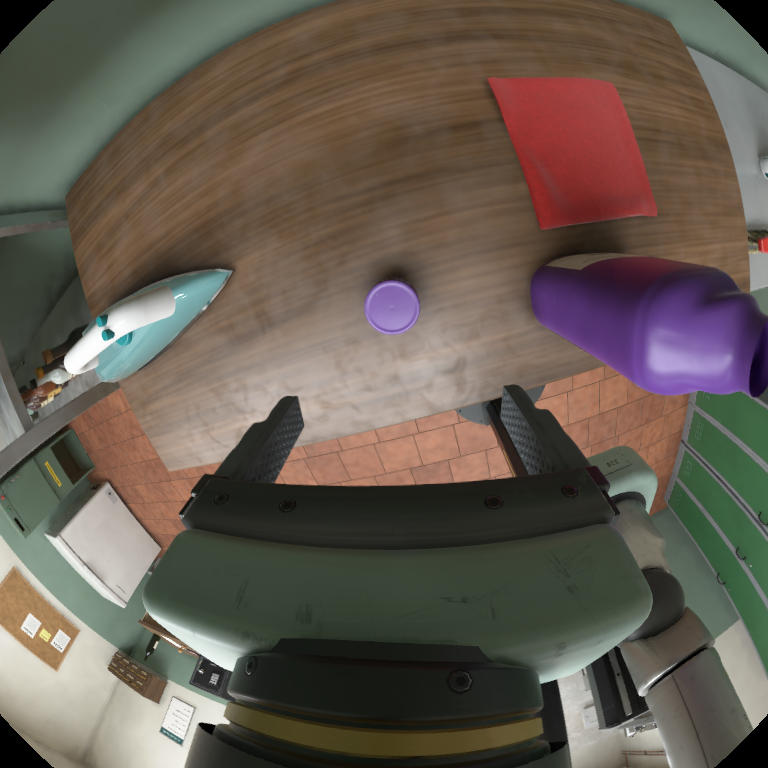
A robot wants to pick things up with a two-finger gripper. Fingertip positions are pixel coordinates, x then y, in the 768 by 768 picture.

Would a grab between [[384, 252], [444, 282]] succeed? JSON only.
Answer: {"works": false, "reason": "misses"}

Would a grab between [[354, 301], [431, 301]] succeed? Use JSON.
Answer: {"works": true}

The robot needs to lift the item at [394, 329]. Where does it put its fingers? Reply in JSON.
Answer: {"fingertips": [[359, 293], [427, 312]]}

